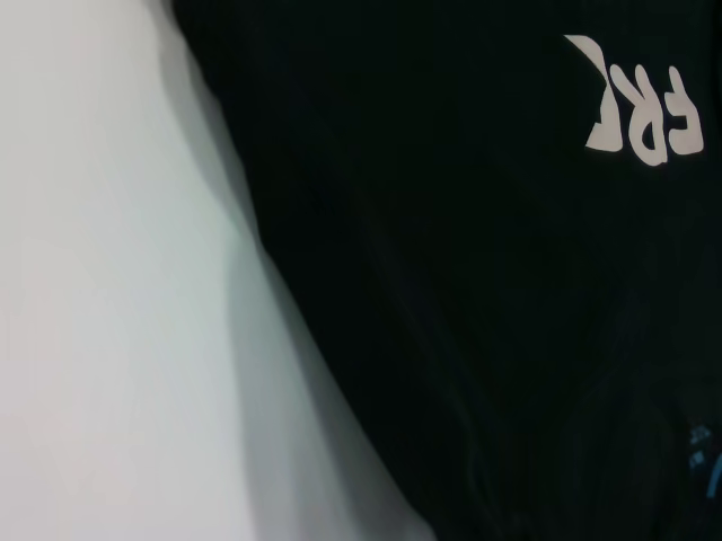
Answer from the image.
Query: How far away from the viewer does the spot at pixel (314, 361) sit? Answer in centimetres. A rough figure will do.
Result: Depth: 21 cm.
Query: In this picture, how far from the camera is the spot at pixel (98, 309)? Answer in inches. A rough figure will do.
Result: The camera is 7 in from the spot at pixel (98, 309).
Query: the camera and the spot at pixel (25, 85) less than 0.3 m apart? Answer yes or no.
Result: yes
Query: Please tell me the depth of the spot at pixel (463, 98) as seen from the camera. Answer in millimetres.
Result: Depth: 255 mm.
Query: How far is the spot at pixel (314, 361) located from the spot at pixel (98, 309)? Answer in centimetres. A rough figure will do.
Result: Roughly 6 cm.
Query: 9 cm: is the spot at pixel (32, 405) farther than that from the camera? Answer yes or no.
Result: yes
